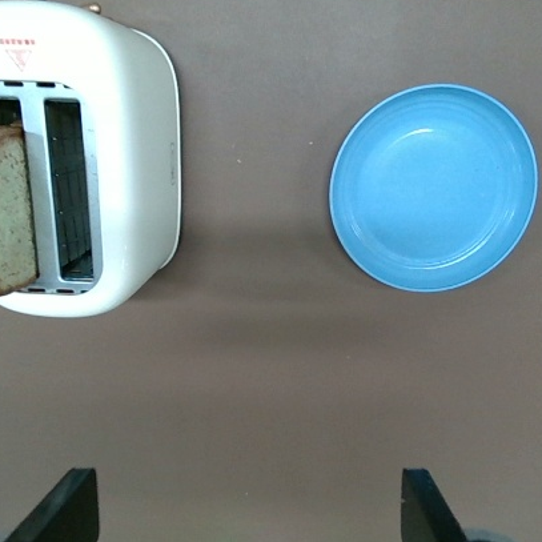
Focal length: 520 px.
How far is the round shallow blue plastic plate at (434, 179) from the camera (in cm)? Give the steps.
Actual span: about 19.5 cm
Edges: (330, 187), (536, 187)
Span in pixels = 536 - 330 = 206 px
Depth = focal length * actual span / span in pixels = 520 * 19.5 / 206 = 49.2 cm
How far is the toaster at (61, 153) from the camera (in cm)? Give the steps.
Actual span: about 21.6 cm
Edges: (57, 3), (66, 315)
Span in pixels = sqrt((66 - 57)^2 + (315 - 3)^2) = 312 px
Depth = focal length * actual span / span in pixels = 520 * 21.6 / 312 = 36.0 cm
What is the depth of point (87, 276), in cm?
39.2
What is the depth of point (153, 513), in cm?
64.8
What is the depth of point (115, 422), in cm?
60.9
